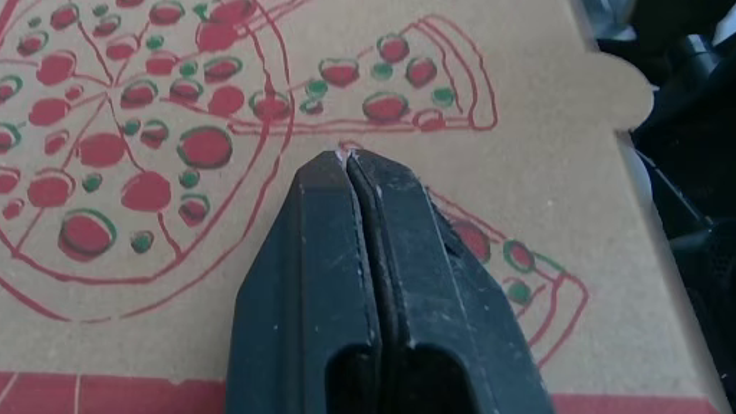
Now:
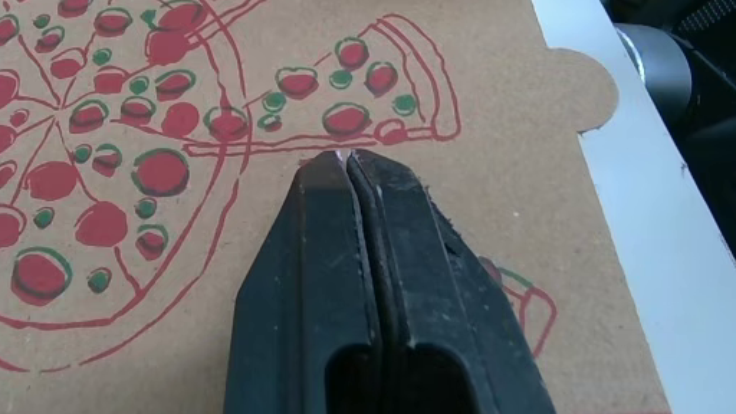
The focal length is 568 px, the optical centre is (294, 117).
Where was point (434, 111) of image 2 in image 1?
[472, 104]
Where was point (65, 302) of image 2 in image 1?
[108, 260]
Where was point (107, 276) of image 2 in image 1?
[149, 239]
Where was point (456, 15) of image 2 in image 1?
[495, 19]
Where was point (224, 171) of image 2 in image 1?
[266, 149]
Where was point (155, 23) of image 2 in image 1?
[206, 16]
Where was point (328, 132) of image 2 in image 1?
[368, 118]
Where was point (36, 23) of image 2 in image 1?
[95, 12]
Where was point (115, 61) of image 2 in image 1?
[167, 47]
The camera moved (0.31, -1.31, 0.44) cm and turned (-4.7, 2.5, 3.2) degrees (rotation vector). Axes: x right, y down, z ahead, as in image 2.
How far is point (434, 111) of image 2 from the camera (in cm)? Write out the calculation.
Match in image 1: (472, 104)
Lens distortion: small
With the camera's turn undone = (472, 104) rotated by (4.7, -2.5, -3.2) degrees = (444, 48)
Shift in y = 48 - 111 = -63 px
Pixels from centre = 48 - 117 = -69 px
Depth = (focal length * move down - pixels from centre * move ahead) / shift = (568 * (-1.31) - (-69) * 0.44) / (-63) = (-744.08 - (-30.36)) / (-63) = -713.72 / (-63) = 11.3 cm
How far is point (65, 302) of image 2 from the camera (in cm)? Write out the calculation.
Match in image 1: (108, 260)
Lens distortion: small
With the camera's turn undone = (108, 260) rotated by (4.7, -2.5, -3.2) degrees = (91, 224)
Shift in y = 224 - 302 = -78 px
Pixels from centre = 224 - 117 = 107 px
Depth = (focal length * move down - pixels from centre * move ahead) / shift = (568 * (-1.31) - 107 * 0.44) / (-78) = (-744.08 - 47.08) / (-78) = -791.16 / (-78) = 10.1 cm
